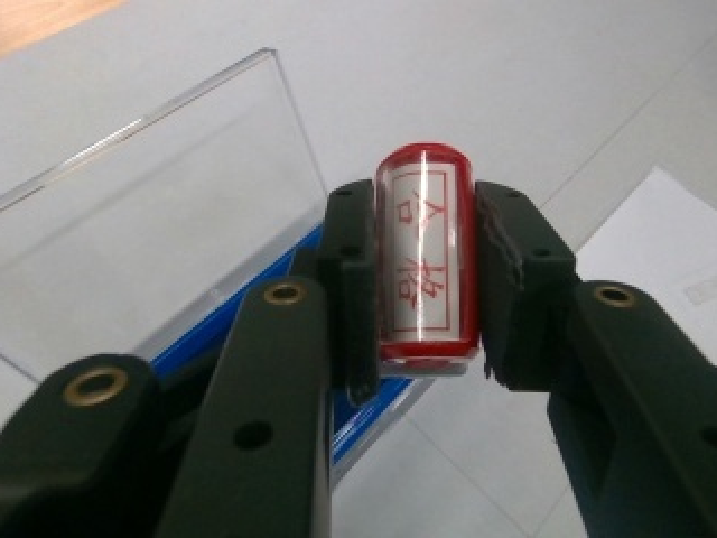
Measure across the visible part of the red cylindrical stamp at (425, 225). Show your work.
Physical size ≈ 4.8 cm
Opposite edges: (423, 144), (430, 366)
Size in the image = √((430 - 423)² + (366 - 144)²) = 222 px
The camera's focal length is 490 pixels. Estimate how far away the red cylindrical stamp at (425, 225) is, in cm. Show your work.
Depth = focal length · physical size / size in the image = 490 · 4.8 / 222 = 10.6 cm
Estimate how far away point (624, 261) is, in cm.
25.7
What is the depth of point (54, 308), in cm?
22.2
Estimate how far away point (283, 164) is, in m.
0.273
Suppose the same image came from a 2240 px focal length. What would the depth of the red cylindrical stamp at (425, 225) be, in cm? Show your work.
Depth = focal length · physical size / size in the image = 2240 · 4.8 / 222 = 48.4 cm
